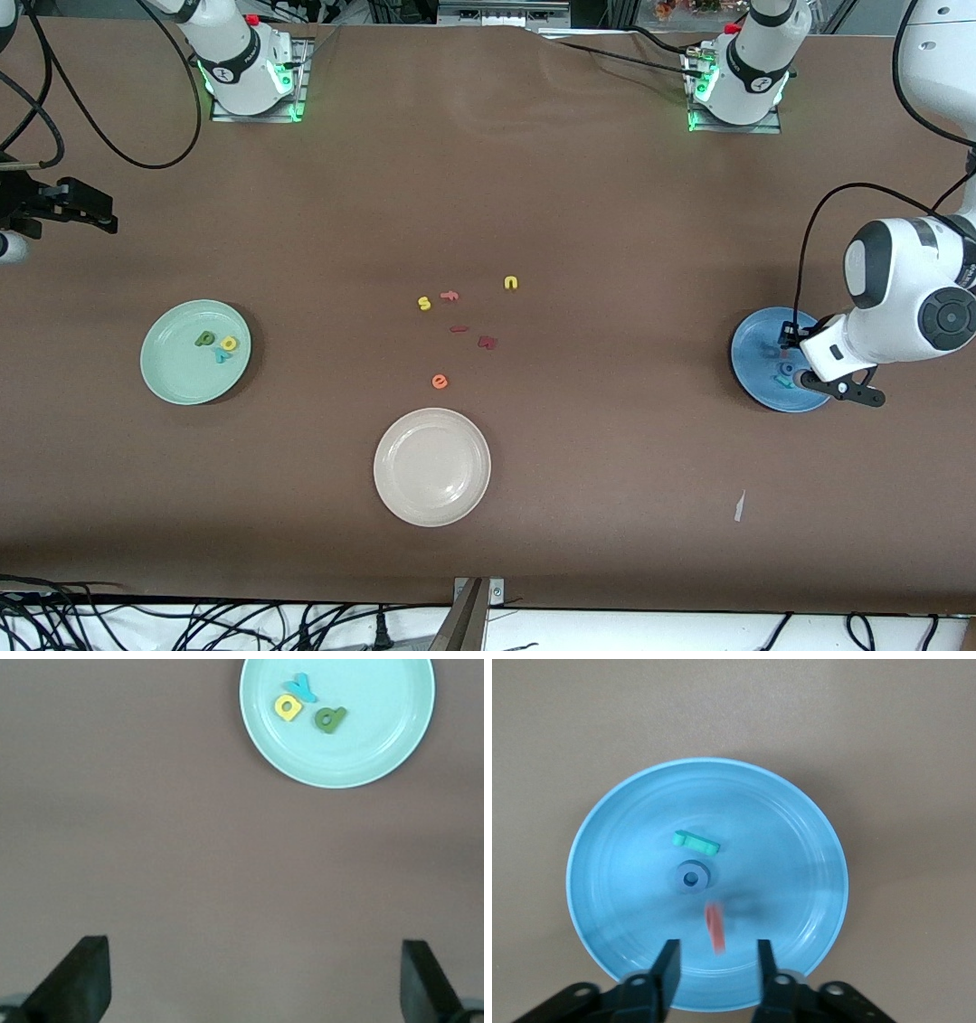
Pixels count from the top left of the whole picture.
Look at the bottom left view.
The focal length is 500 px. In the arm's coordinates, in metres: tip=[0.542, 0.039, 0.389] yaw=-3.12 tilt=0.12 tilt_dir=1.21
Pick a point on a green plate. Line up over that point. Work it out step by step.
Green plate: pixel (373, 664)
Where the gripper would land: (294, 744)
Gap right in the picture ≈ 0.083 m
Gap up in the picture ≈ 0.084 m
Picture right, in the arm's axes = (cos(yaw), sin(yaw)) = (cos(-3.12), sin(-3.12)) = (-1.000, -0.022)
Picture up, in the arm's axes = (-sin(yaw), cos(yaw)) = (0.022, -1.000)
Move = gap right × picture right + gap up × picture up = 0.083 × (-1.000, -0.022) + 0.084 × (0.022, -1.000) = (-0.081, -0.086) m
New position = tip + move = (0.542, 0.039) + (-0.081, -0.086) = (0.461, -0.047) m
Length of the move = √((-0.081)² + (-0.086)²) = 0.118 m
Already lined up (within 0.02 m)? 0.118 ≥ 0.02, so no
